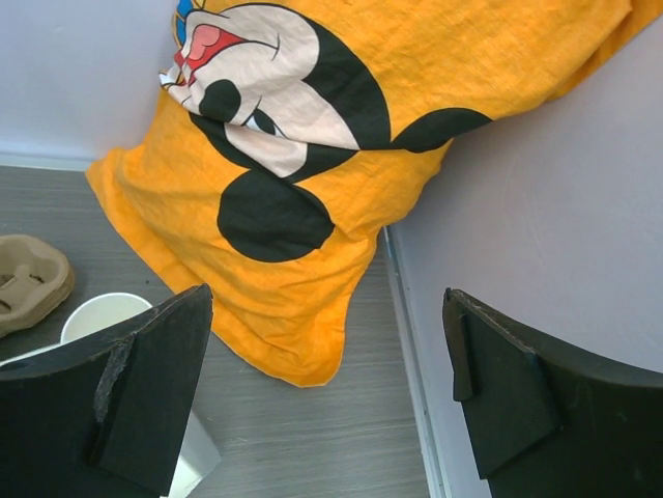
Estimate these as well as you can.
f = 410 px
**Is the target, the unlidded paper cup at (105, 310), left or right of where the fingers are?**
left

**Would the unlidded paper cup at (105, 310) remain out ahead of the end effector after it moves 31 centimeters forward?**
No.

